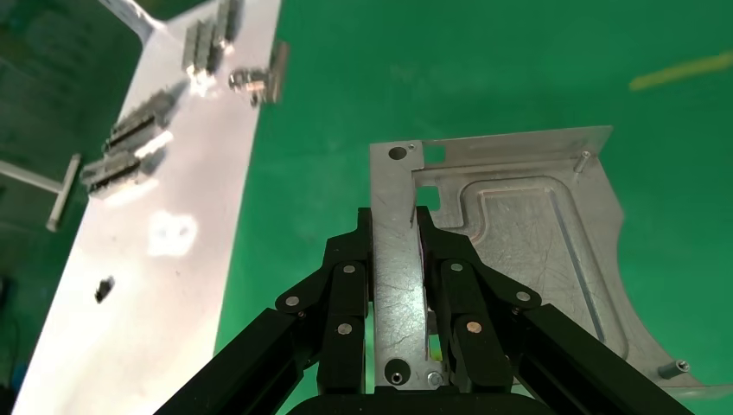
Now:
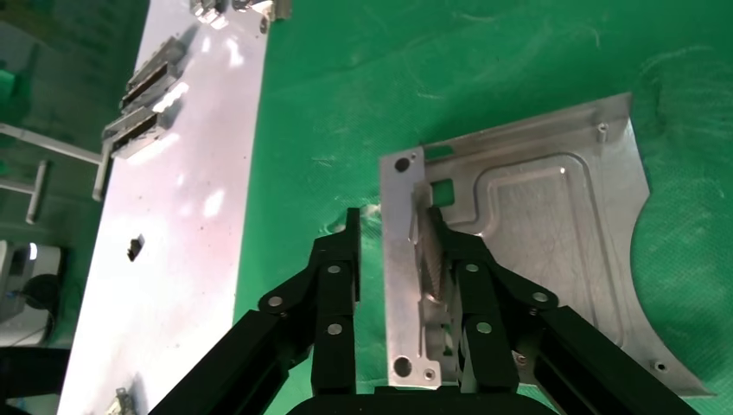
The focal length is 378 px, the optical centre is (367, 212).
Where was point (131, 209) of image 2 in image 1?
[103, 250]
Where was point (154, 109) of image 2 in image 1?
[136, 154]
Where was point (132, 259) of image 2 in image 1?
[99, 301]
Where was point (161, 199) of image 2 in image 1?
[136, 242]
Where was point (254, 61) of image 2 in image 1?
[240, 121]
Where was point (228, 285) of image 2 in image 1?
[199, 331]
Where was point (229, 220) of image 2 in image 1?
[205, 267]
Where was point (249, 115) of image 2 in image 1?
[231, 170]
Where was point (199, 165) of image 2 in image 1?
[178, 212]
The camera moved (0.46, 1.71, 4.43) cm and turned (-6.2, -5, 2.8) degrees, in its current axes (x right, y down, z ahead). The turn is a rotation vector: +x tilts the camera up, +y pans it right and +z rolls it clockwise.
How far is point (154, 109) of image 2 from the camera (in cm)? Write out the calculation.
Match in image 1: (136, 154)
Lens distortion: small
Corrected for the turn = (136, 154) rotated by (6.2, 5, -2.8) degrees = (172, 126)
Disparity in x = 172 − 154 = 18 px
Pixels from centre = 172 − 367 = -195 px
Depth = (focal length × move right − pixels from centre × move ahead) / disparity = (378 × 0.46 − (-195) × 4.43) / 18 = (173.88 − (-863.85)) / 18 = 1037.73 / 18 = 57.7 cm
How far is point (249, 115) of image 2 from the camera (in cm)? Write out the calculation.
Match in image 1: (231, 170)
Lens distortion: small
Corrected for the turn = (231, 170) rotated by (6.2, 5, -2.8) degrees = (262, 136)
Disparity in y = 136 − 115 = 21 px
Pixels from centre = 136 − 212 = -76 px
Depth = (focal length × move down − pixels from centre × move ahead) / disparity = (378 × 1.71 − (-76) × 4.43) / 21 = (646.38 − (-336.68)) / 21 = 983.06 / 21 = 46.8 cm
